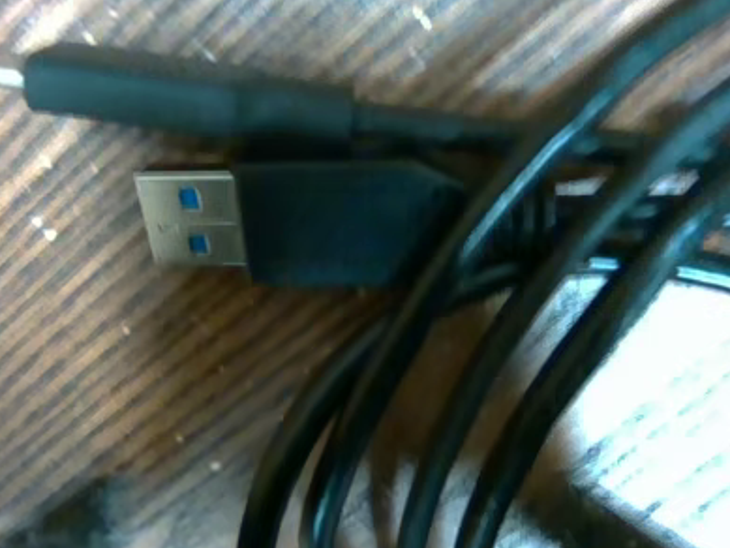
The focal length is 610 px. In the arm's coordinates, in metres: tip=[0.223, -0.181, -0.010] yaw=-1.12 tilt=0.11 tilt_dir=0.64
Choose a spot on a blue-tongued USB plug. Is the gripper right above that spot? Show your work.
Blue-tongued USB plug: pixel (194, 220)
Where the gripper would land: (339, 511)
Error right in the image ≈ -0.018 m
Error up in the image ≈ 0.047 m
Image right, in the arm's axes = (cos(yaw), sin(yaw)) = (cos(-1.12), sin(-1.12)) = (0.436, -0.900)
Image up, in the arm's axes = (-sin(yaw), cos(yaw)) = (0.900, 0.436)
Move = error right × image right + error up × image up = -0.018 × (0.436, -0.900) + 0.047 × (0.900, 0.436) = (0.034, 0.037) m
New position = tip + move = (0.223, -0.181) + (0.034, 0.037) = (0.257, -0.144) m
Length of the move = √(0.034² + 0.037²) = 0.050 m
Lined up (within 0.02 m)? 0.050 ≥ 0.02, so no
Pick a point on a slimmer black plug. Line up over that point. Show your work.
Slimmer black plug: pixel (100, 85)
Where the gripper would land: (339, 511)
Error right in the image ≈ -0.025 m
Error up in the image ≈ 0.062 m
Image right, in the arm's axes = (cos(yaw), sin(yaw)) = (cos(-1.12), sin(-1.12)) = (0.436, -0.900)
Image up, in the arm's axes = (-sin(yaw), cos(yaw)) = (0.900, 0.436)
Move = error right × image right + error up × image up = -0.025 × (0.436, -0.900) + 0.062 × (0.900, 0.436) = (0.045, 0.050) m
New position = tip + move = (0.223, -0.181) + (0.045, 0.050) = (0.268, -0.131) m
Length of the move = √(0.045² + 0.050²) = 0.067 m
Already lined up (within 0.02 m)? 0.067 ≥ 0.02, so no
